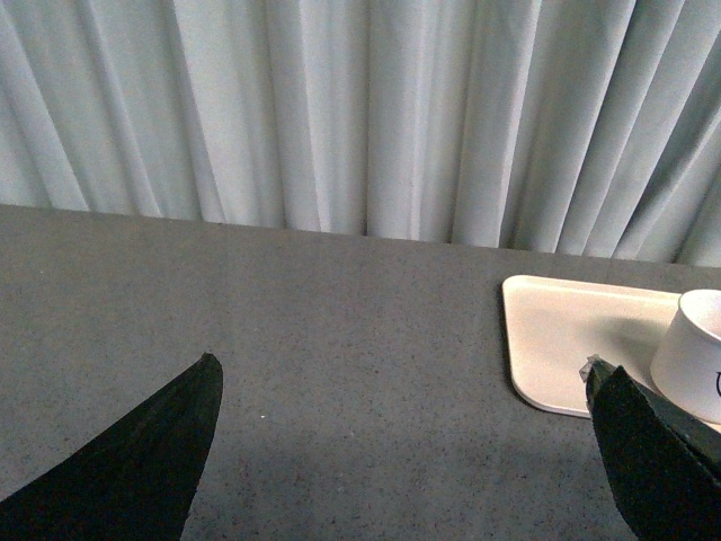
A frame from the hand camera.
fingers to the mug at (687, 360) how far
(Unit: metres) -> 0.379
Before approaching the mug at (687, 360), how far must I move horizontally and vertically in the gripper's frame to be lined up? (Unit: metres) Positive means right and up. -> 0.264, -0.175
